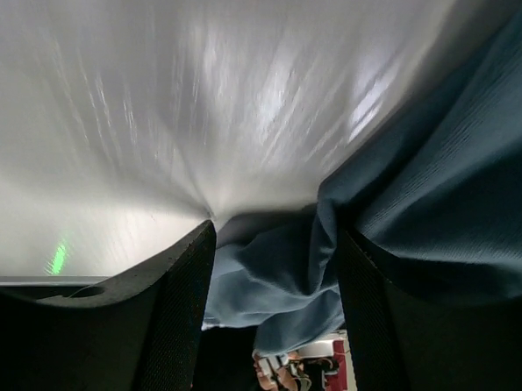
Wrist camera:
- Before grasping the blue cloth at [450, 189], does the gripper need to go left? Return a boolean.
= False
